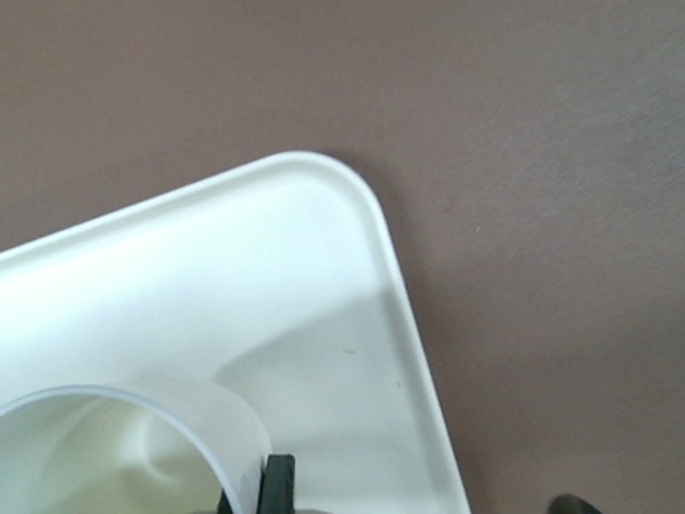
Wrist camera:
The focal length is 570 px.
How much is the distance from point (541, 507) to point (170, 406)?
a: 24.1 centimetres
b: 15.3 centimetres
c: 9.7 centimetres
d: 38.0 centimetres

b

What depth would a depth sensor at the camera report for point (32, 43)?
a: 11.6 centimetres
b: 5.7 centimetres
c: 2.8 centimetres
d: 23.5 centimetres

d

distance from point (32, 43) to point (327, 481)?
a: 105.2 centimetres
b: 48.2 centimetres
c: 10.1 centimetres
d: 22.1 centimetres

d

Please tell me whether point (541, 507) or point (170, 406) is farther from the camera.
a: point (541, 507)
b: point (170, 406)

a

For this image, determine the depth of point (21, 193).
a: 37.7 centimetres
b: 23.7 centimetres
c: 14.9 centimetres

b

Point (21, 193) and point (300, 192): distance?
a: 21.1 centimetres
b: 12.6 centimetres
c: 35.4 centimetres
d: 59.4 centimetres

b

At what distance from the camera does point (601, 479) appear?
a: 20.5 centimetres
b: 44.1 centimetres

a

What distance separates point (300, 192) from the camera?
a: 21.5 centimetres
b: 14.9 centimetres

a

